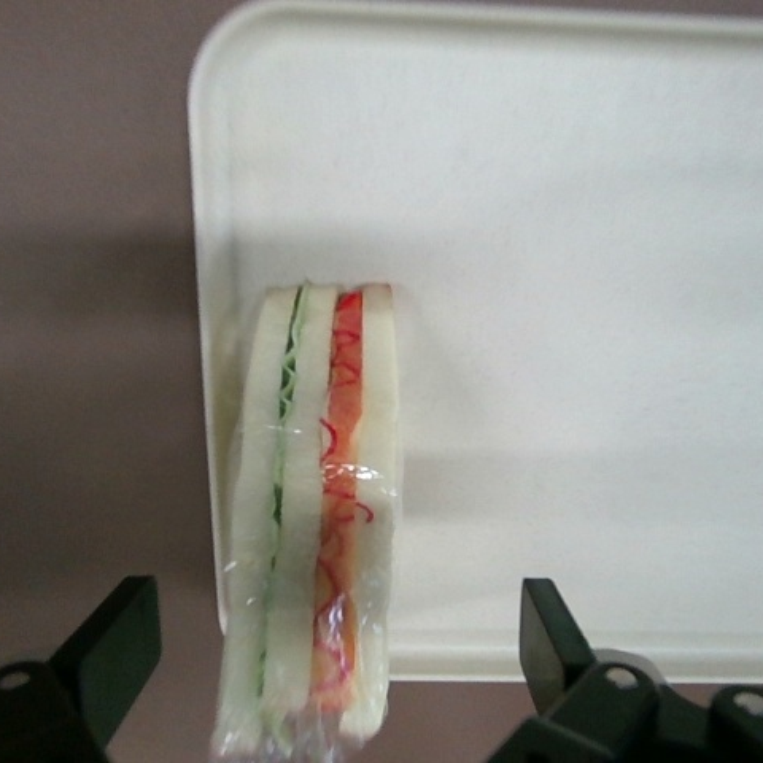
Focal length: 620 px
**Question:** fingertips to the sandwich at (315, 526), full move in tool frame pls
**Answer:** 0.010m left; 0.010m up; 0.017m forward

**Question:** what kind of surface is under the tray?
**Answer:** a plain brownish surface

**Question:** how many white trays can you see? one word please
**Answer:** one

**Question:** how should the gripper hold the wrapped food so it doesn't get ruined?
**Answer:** gently, without squeezing hard

